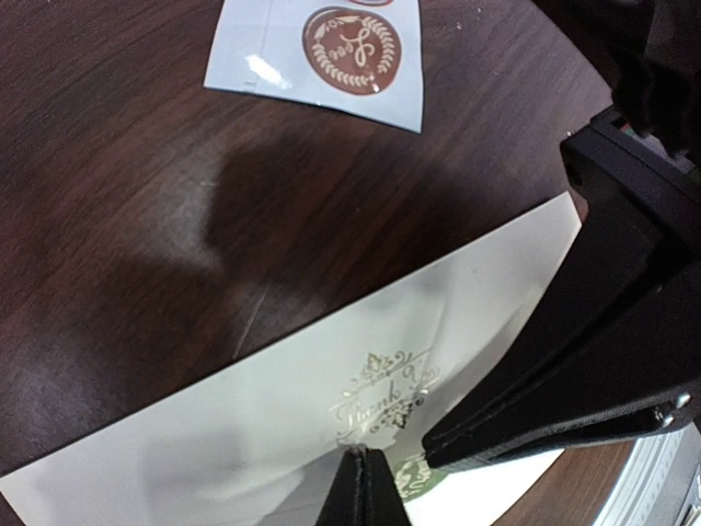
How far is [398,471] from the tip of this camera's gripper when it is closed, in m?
0.017

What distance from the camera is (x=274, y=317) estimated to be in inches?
3.53

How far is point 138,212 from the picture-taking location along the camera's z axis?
7.5 centimetres

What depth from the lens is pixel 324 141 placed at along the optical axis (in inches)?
3.79

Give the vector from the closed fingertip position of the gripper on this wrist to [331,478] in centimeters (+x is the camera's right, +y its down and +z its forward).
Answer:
(-0.9, 0.5, 0.1)

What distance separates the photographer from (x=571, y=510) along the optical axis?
0.508ft

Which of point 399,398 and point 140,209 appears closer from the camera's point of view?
point 140,209

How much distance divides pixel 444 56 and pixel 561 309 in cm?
10.0

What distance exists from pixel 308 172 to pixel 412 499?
0.350 feet

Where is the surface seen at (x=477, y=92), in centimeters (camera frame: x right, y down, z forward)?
(4.4, -6.9, 12.3)

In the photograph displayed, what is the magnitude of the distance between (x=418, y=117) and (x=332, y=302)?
0.213ft

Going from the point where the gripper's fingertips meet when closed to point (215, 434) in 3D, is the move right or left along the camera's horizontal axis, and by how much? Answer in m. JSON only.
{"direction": "left", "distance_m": 0.037}

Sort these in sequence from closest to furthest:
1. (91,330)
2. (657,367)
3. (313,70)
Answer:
(657,367) < (91,330) < (313,70)

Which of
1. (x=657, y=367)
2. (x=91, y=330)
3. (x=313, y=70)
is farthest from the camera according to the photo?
(x=313, y=70)

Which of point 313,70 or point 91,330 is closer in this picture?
point 91,330

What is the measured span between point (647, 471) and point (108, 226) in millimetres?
370

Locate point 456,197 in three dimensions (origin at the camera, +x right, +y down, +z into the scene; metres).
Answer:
(0.031, -0.025, 0.116)

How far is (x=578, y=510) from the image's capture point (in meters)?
0.159

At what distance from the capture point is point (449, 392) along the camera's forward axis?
11.2cm

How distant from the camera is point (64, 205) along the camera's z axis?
0.067 meters

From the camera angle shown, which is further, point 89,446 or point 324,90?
point 324,90

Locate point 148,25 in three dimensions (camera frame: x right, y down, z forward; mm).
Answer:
(-58, -68, 74)

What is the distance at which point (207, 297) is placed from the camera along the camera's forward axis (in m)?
0.082

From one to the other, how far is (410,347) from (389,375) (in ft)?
0.033

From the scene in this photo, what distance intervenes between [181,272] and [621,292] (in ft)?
0.312

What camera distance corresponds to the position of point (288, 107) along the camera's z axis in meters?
0.092

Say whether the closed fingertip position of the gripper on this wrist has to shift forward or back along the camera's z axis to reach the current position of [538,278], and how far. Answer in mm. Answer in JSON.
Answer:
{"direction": "forward", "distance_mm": 40}
